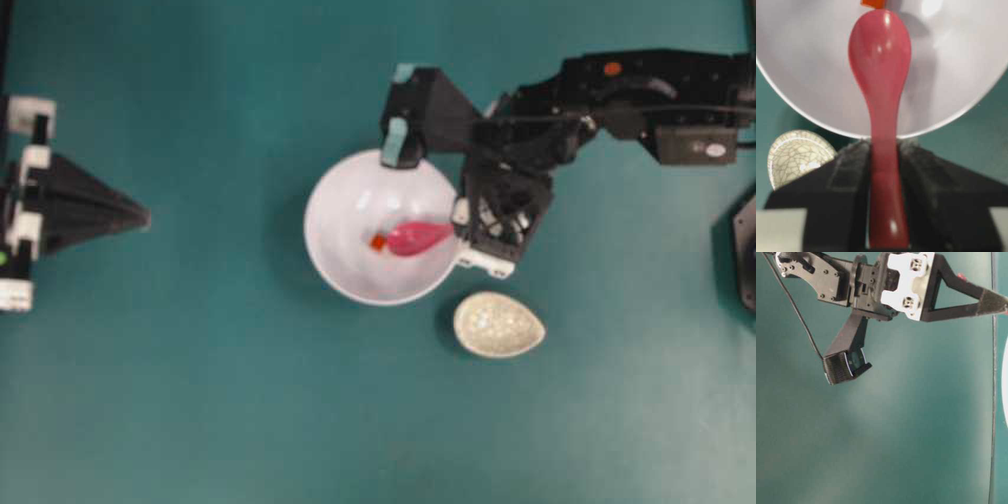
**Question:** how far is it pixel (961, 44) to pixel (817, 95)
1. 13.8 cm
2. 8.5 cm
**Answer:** 2

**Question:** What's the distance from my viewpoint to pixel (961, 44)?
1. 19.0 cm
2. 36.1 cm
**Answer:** 1

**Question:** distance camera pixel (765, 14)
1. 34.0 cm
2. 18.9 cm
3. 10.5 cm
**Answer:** 2

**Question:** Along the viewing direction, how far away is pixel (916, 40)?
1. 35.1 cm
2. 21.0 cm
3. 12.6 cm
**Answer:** 2

